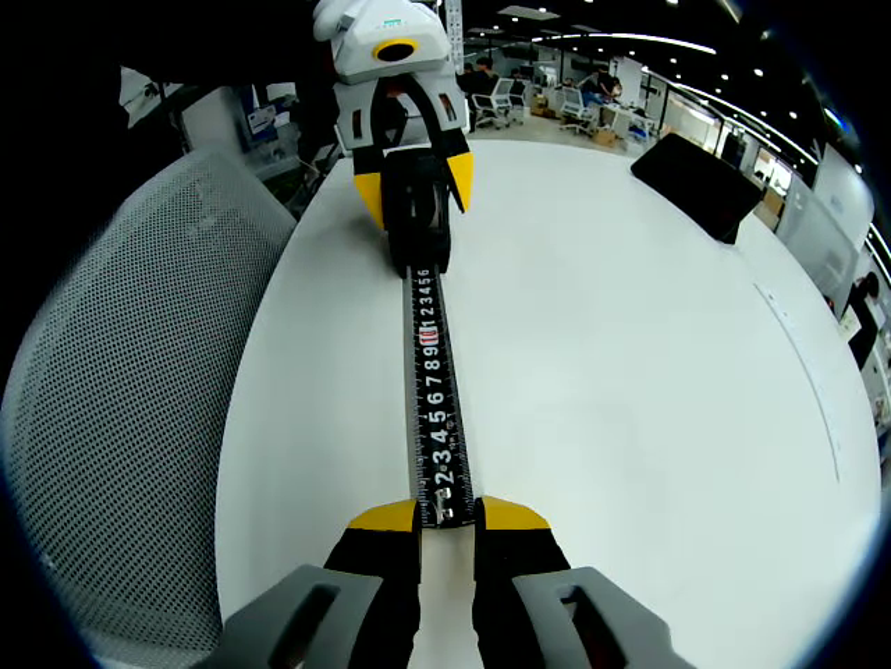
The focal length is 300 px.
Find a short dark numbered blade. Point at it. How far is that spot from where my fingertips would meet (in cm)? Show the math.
Where the fingertips would meet: pixel (459, 488), depth ≈ 12.5 cm
Short dark numbered blade: pixel (440, 449), depth ≈ 13.2 cm
Ahead = object depth - fingertip depth = 13.2 - 12.5 = 0.7 cm
Right of the fingertips ≈ -0.9 cm
Down from the fingertips ≈ -1.7 cm
Straight-line distance = √(ahead² + right² + down²) = √(0.7² + (-0.9)² + (-1.7)²) = 2.0 cm
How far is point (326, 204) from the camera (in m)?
0.309
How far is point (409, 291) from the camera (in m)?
0.196
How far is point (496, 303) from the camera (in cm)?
18.8
